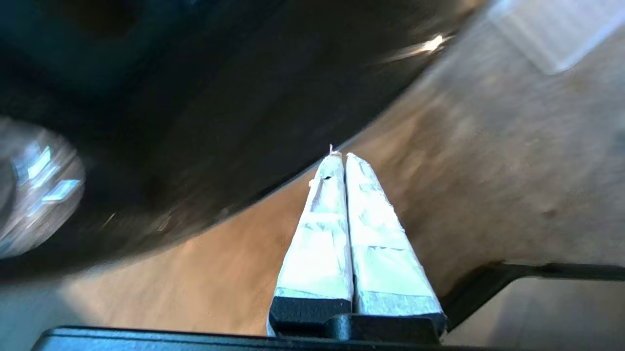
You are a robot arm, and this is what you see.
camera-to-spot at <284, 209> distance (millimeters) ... 624
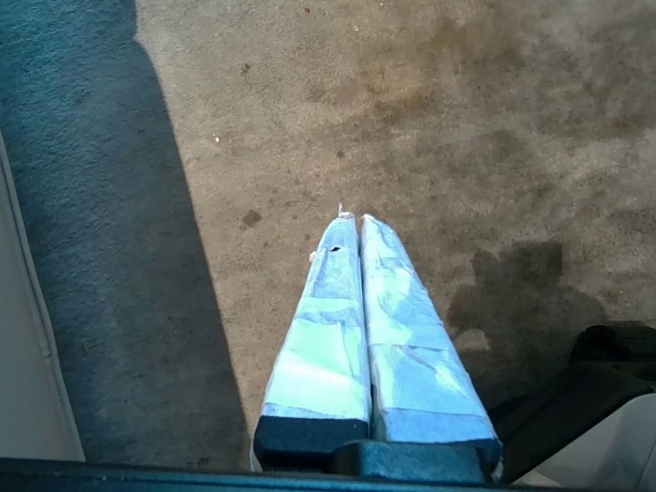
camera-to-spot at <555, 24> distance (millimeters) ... 557
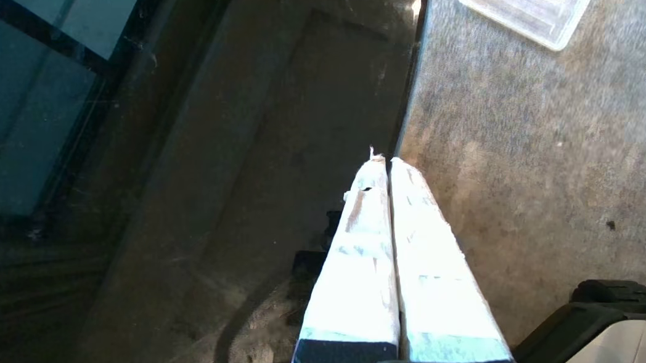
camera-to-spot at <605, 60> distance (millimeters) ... 593
